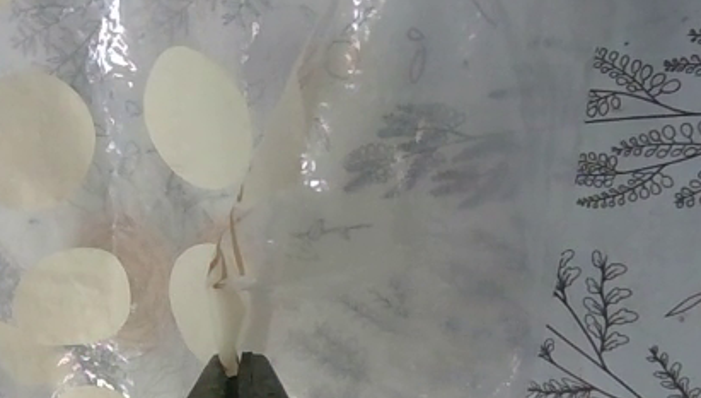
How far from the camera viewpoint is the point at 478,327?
0.180m

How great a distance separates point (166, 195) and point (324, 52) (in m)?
0.055

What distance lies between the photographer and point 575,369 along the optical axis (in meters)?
0.174

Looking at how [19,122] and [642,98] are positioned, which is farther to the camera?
[19,122]

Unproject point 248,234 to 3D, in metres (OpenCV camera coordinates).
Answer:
(-0.027, 0.009, 0.192)

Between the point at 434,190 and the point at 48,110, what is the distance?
105 millimetres

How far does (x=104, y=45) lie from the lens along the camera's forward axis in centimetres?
19.2

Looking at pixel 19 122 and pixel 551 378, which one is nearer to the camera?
pixel 551 378

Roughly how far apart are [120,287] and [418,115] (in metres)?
0.092

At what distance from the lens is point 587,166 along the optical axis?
16.6 centimetres

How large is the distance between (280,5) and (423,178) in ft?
0.177

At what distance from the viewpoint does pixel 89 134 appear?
0.195 metres

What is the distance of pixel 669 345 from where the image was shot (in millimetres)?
166

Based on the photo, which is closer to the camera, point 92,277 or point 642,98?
point 642,98

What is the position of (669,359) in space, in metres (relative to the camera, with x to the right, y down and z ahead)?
(0.068, 0.035, 0.166)

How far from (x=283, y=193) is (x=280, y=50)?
0.115 ft

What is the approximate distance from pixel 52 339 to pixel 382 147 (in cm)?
10.8

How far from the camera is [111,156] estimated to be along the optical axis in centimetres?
19.5

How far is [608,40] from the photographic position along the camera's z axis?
0.529 ft

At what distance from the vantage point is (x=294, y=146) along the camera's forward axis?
0.187 m

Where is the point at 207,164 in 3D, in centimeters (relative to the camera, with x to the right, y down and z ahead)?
(-3.7, -0.9, 18.9)
